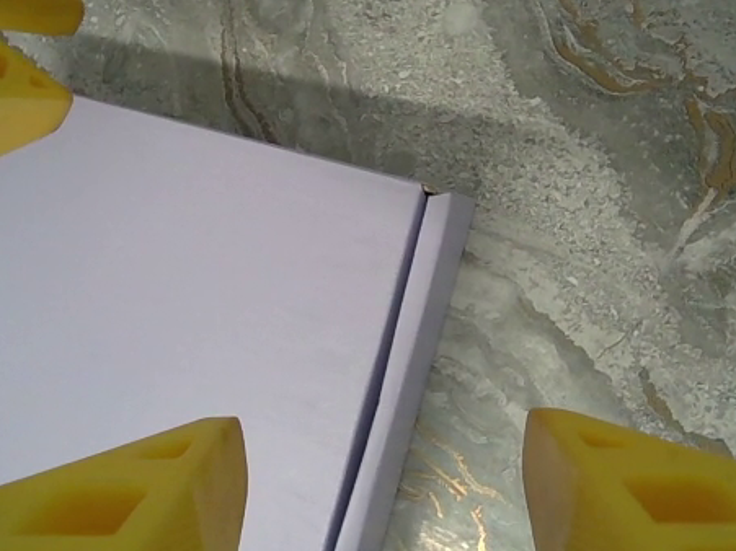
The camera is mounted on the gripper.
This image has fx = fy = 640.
Find: distance between gripper tips and the box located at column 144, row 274. Report lengths in centimetres. Just the number.
=> 14.4
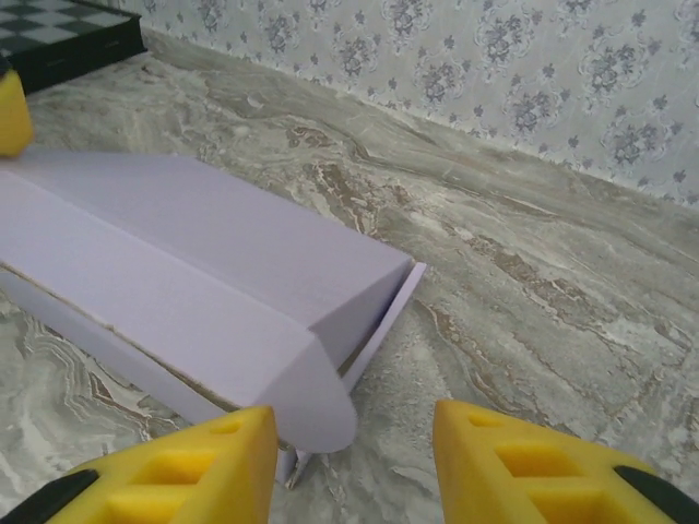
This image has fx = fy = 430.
Find: distance between gripper tips and the paper box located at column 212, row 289. Report lengths in centimetres. Just the number.
=> 7.5
